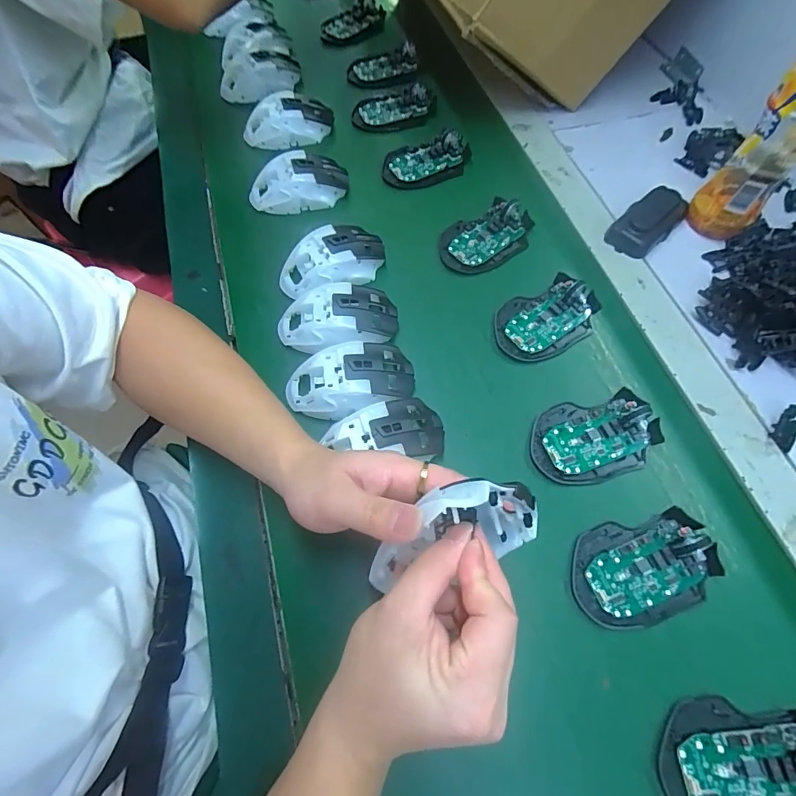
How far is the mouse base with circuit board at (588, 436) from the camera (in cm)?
38.5
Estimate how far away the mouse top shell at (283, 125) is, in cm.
56.2
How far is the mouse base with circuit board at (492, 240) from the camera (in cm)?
48.6
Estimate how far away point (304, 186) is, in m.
0.49
